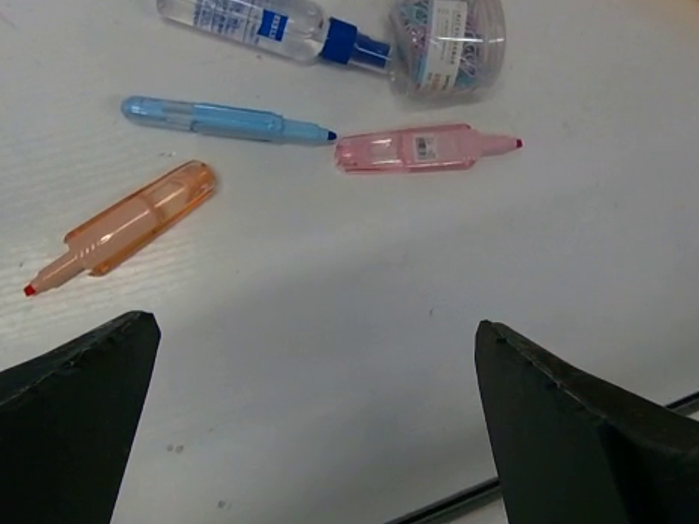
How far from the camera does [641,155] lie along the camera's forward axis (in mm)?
395

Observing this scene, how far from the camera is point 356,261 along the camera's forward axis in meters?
0.35

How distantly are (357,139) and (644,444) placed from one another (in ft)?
0.95

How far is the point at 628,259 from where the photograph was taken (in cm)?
39.1

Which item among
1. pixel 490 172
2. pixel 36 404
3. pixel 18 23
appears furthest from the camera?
pixel 490 172

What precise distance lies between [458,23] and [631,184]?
0.17 meters

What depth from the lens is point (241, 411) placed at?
0.33 meters

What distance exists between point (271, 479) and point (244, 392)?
0.05 metres

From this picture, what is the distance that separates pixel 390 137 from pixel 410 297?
0.10m

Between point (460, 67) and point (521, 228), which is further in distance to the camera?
point (521, 228)

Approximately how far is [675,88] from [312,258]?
27.6cm

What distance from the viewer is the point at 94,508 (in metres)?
0.11

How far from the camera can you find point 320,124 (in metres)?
0.34

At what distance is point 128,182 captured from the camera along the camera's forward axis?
31.7 cm

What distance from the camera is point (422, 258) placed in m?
0.36

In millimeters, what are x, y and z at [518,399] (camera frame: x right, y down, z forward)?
(33, 27, 115)

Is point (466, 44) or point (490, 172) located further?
point (490, 172)

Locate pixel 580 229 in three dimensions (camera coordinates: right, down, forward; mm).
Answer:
(148, -21, 383)

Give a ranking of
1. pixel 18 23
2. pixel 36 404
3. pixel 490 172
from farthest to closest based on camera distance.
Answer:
pixel 490 172, pixel 18 23, pixel 36 404

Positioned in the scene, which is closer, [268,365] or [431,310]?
[268,365]

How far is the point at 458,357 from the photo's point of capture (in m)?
0.36

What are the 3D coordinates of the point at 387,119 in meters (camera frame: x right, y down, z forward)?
(0.023, -0.085, 0.354)

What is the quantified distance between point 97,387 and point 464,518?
0.29 m
